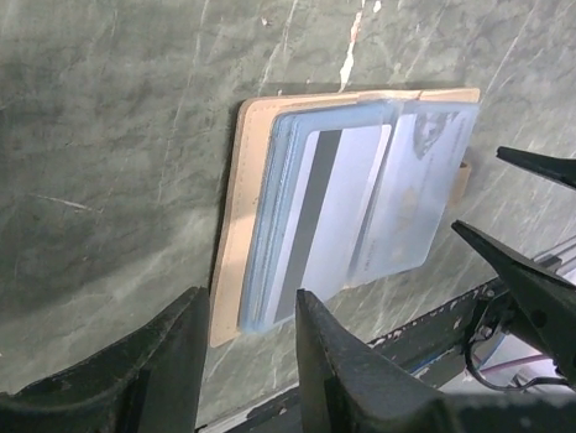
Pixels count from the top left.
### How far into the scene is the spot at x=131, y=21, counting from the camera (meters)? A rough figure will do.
0.12 meters.

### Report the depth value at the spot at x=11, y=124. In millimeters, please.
114 millimeters.

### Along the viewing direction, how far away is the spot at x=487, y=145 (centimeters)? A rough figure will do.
31 centimeters.

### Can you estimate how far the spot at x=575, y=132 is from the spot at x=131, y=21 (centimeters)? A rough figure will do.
41 centimeters.

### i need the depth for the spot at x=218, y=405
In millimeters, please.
231 millimeters.

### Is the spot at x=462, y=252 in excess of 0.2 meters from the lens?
Yep.

